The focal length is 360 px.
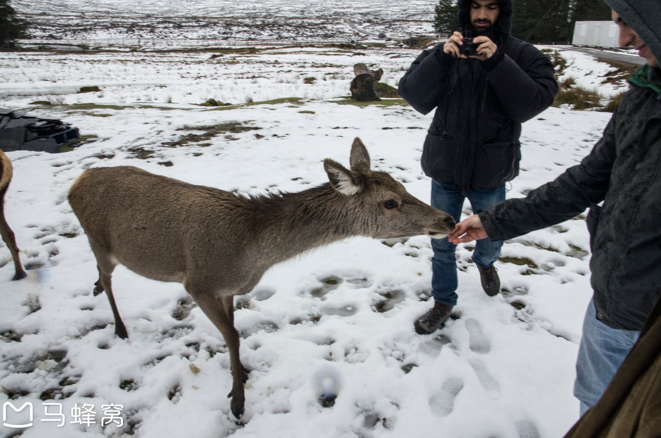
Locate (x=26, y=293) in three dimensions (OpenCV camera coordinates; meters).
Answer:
(-3.24, 0.79, 3.84)

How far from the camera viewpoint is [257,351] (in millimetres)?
3271

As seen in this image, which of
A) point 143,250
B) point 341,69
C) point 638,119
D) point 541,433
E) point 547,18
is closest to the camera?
point 638,119

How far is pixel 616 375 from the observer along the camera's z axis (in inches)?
44.3

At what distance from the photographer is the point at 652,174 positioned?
1383 mm

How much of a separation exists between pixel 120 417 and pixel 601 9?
57.1 m

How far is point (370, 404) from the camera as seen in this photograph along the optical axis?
9.14 ft

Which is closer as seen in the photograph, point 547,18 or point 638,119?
point 638,119

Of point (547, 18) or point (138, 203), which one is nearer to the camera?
point (138, 203)

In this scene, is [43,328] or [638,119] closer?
[638,119]

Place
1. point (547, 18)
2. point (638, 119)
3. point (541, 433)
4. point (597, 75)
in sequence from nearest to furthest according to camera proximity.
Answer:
point (638, 119)
point (541, 433)
point (597, 75)
point (547, 18)

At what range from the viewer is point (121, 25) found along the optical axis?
71.1 meters

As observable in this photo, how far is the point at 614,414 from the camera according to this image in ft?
3.88

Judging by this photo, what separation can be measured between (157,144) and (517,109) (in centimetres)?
759

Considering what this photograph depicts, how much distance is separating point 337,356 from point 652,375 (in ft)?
7.98

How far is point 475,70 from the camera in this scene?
2.86 m

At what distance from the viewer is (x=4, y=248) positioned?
4.60 metres

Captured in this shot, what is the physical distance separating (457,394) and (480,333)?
0.77 m

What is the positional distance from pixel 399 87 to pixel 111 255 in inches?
119

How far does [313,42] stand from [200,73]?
3585 centimetres

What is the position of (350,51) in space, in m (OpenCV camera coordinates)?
(2.30, -19.42, 41.78)

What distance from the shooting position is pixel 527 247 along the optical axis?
473cm

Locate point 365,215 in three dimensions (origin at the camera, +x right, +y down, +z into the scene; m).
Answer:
(0.28, -0.03, 2.90)
